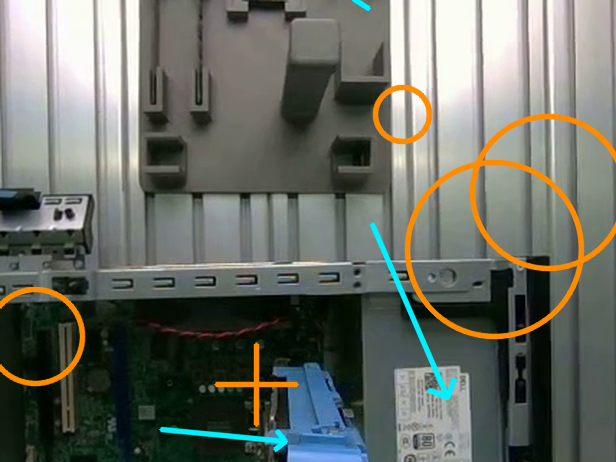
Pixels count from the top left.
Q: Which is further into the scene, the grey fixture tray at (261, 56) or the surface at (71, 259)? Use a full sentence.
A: Of the pair the grey fixture tray at (261, 56) and the surface at (71, 259), the one farther out is the grey fixture tray at (261, 56).
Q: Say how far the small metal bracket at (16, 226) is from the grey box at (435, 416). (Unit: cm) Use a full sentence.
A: Measured in 3D, the distance from the small metal bracket at (16, 226) to the grey box at (435, 416) is 26.8 centimetres.
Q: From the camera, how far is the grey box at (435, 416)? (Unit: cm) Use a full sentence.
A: The grey box at (435, 416) appears at a camera distance of 31.7 centimetres.
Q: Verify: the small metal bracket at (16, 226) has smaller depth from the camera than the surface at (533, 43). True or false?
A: True
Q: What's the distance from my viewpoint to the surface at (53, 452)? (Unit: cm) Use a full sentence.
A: The surface at (53, 452) sits 43.2 centimetres from the camera.
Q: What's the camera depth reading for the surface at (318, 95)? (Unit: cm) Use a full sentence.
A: From the viewpoint of this photo, the surface at (318, 95) is 41.8 centimetres away.
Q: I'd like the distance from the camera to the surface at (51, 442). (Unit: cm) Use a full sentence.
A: The range from the camera to the surface at (51, 442) is 43.2 centimetres.
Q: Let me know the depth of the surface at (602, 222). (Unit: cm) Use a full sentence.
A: The depth of the surface at (602, 222) is 49.6 centimetres.
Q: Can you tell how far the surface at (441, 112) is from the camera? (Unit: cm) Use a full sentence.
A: The picture puts the surface at (441, 112) at a depth of 49.3 centimetres.
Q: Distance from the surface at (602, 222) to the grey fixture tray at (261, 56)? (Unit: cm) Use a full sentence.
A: From the grey fixture tray at (261, 56) to the surface at (602, 222) it is 31.8 centimetres.
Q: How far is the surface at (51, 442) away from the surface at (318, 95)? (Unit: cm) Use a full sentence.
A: The straight-line distance between the surface at (51, 442) and the surface at (318, 95) is 34.1 centimetres.
